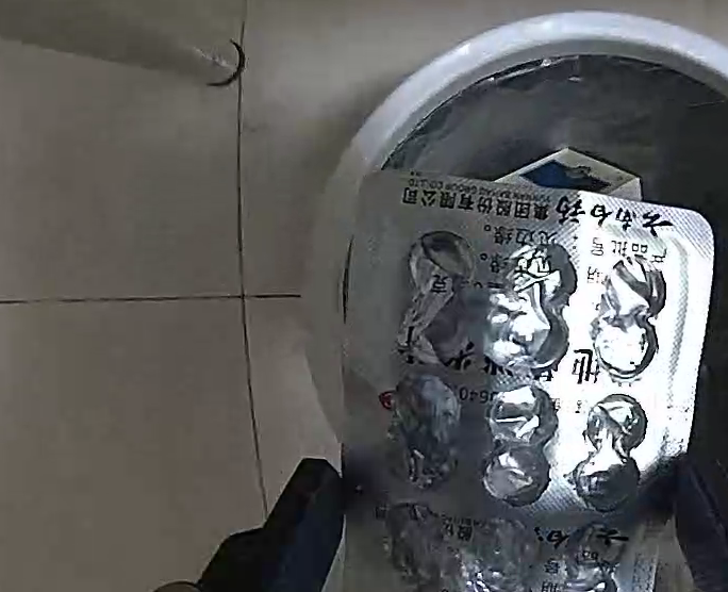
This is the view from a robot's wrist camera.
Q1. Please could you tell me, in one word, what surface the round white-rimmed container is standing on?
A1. Floor

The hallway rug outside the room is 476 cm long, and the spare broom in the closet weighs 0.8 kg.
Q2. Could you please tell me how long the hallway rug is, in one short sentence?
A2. The hallway rug is 476 cm long.

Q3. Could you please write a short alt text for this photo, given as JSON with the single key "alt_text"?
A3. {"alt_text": "A gripper holds a used silver blister pack above a round white-rimmed bin on a tiled floor."}

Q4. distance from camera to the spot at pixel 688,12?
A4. 0.464 m

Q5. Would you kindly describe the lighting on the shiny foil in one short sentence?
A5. The foil has bright, glaring reflections while the surroundings are rather dim.

